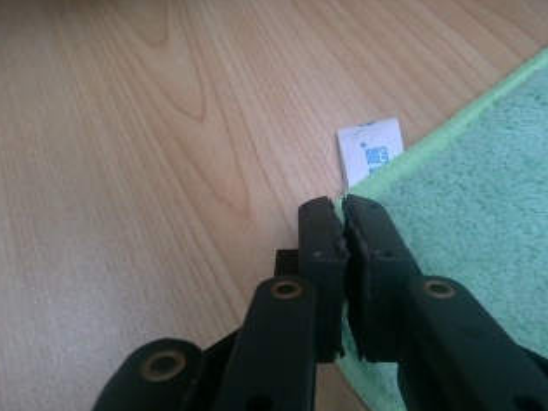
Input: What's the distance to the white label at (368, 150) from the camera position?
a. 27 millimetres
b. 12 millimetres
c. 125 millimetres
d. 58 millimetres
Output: c
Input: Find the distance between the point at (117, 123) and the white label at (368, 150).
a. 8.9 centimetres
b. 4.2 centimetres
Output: a
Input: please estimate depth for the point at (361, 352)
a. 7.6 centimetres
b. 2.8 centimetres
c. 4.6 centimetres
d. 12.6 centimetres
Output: a
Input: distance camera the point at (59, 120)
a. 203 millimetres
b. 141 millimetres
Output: b
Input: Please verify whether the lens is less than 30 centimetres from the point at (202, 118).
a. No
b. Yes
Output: b
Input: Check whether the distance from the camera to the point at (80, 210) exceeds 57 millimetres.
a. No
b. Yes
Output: b
